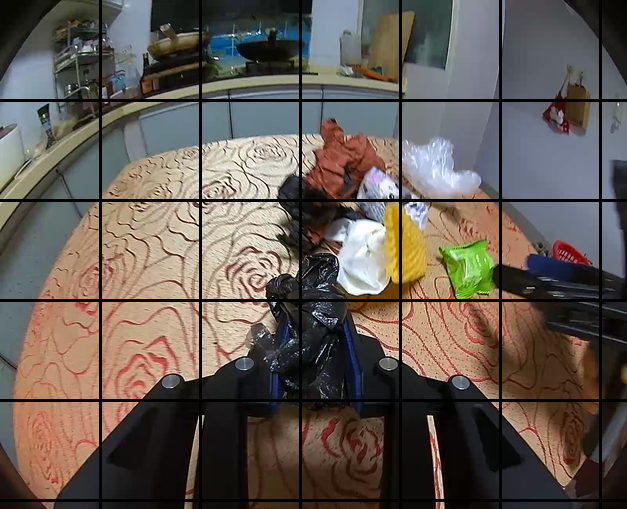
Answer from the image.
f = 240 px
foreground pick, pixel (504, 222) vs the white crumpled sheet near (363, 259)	the white crumpled sheet near (363, 259)
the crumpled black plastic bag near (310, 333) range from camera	9.8 centimeters
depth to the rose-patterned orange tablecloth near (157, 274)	18.0 centimeters
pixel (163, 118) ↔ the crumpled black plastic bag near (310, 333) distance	96.3 centimeters
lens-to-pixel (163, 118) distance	65.3 centimeters
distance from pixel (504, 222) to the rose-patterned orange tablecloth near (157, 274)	43.4 centimeters
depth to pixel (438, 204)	28.0 centimeters
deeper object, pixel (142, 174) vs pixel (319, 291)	pixel (142, 174)
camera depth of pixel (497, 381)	12.4 centimeters
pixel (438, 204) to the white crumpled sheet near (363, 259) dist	19.6 centimeters
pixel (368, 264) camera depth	14.8 centimeters
